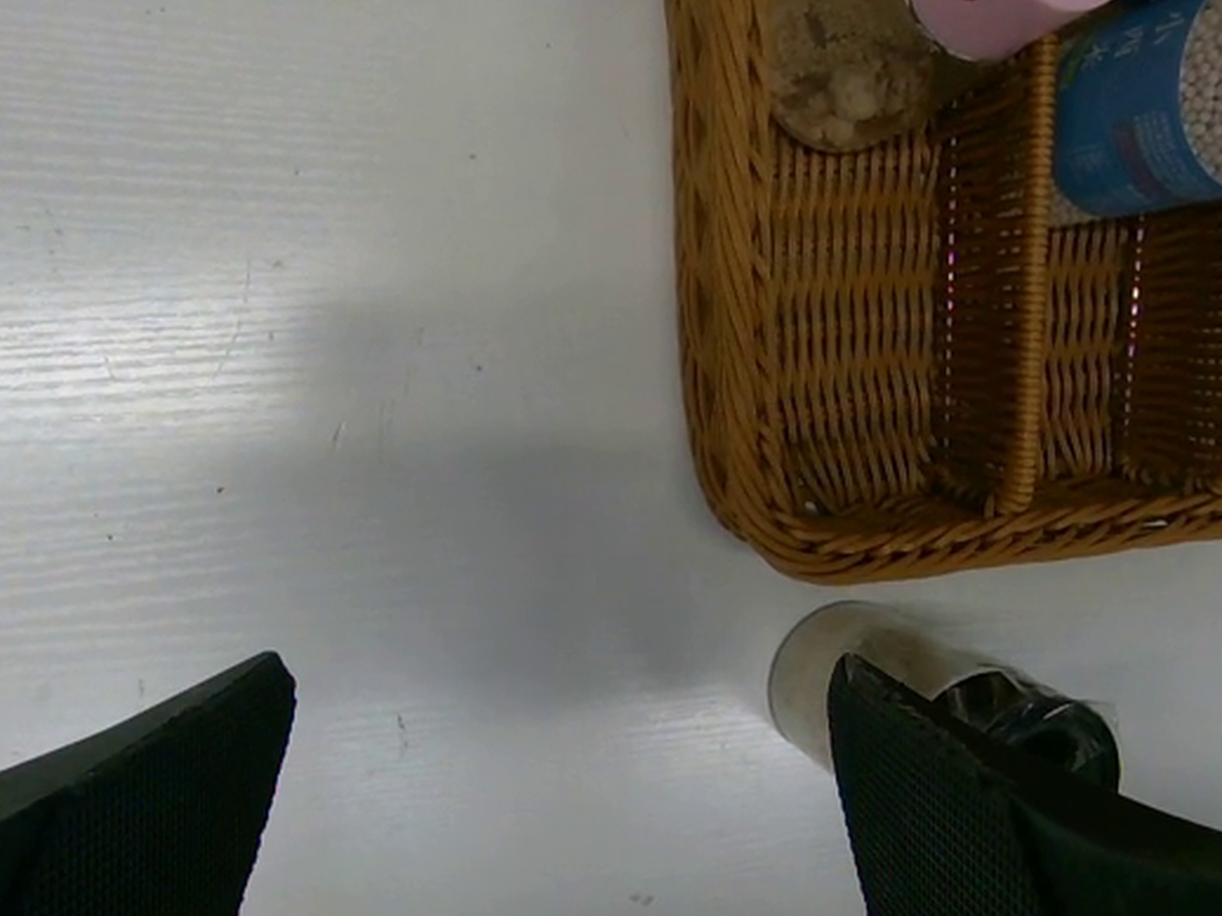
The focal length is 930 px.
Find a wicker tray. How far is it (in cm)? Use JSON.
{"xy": [938, 382], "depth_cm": 34.0}
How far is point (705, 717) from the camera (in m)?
0.35
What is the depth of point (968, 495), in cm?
32.8
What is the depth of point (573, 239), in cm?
30.5
